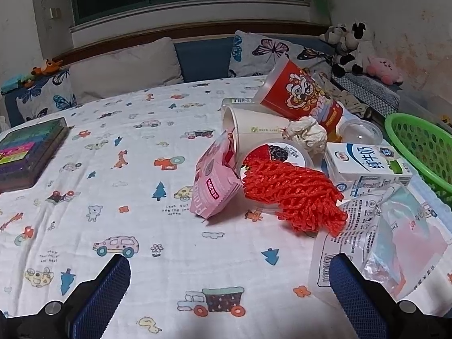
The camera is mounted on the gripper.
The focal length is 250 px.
<question>Let me check the distance from the paper cup at (252,128) to the pink wrapper at (214,179). No need to be exact.</question>
<answer>Looks like 10 cm.</answer>
<question>Let me check the distance from the crumpled tissue at (309,134) to the red noodle cup at (303,94). No need to be exact.</question>
<answer>Looks like 6 cm.</answer>
<question>Let me check the distance from the plastic bag at (381,255) to the milk carton at (369,165). No need to be exact.</question>
<answer>Looks like 14 cm.</answer>
<question>Can I get the width of the crumpled tissue at (309,134)? No need to be exact.</question>
<answer>That'd be about 5 cm.</answer>
<question>Need the farther of the plastic bag at (381,255) and the crumpled tissue at (309,134) from the camera.</question>
<answer>The crumpled tissue, I'd say.</answer>
